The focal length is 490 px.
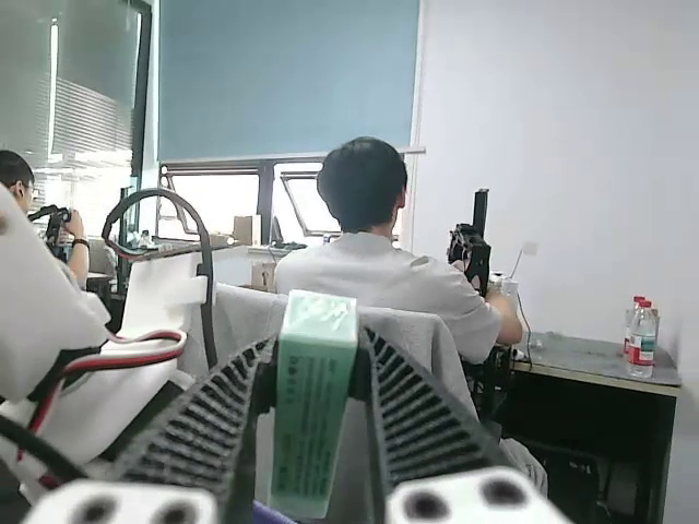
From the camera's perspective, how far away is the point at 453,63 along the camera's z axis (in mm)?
2035

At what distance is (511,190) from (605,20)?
0.660 meters

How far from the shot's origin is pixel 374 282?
85.1cm

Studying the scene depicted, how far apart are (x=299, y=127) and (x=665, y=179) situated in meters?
1.570

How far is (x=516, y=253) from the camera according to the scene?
74.89 inches

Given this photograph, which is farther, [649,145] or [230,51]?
[230,51]

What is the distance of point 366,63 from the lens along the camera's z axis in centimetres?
225.7

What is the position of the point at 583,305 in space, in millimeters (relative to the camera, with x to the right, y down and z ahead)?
(852, 177, 1767)

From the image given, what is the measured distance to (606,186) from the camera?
1.739m

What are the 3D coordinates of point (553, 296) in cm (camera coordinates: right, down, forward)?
(77.0, 15.1, 182.8)

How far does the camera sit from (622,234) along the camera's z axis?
1708mm

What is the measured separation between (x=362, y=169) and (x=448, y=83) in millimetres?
1306

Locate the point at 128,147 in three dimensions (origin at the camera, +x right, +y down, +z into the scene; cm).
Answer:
(-125.9, -62.9, 291.4)

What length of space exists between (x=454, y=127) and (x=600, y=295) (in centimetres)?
85.0

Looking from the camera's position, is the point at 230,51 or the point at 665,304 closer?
the point at 665,304

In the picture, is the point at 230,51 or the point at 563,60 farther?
the point at 230,51

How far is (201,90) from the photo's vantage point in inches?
109.62

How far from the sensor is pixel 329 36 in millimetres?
2346

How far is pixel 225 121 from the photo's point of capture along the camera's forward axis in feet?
8.901

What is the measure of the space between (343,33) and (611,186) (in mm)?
1349

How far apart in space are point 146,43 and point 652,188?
106.85 inches
